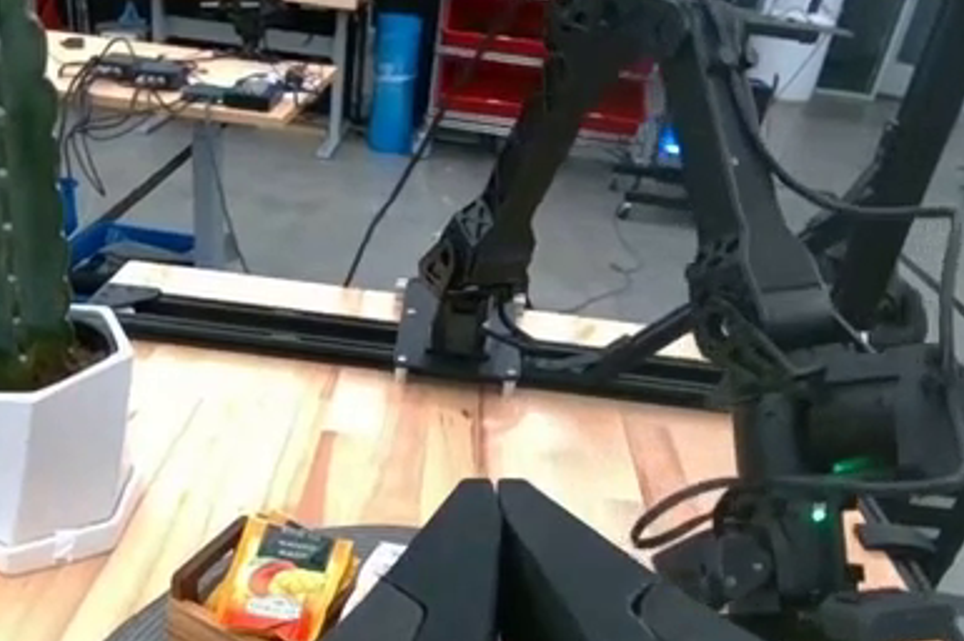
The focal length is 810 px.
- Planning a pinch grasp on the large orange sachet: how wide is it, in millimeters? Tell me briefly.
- It's about 64 mm across.
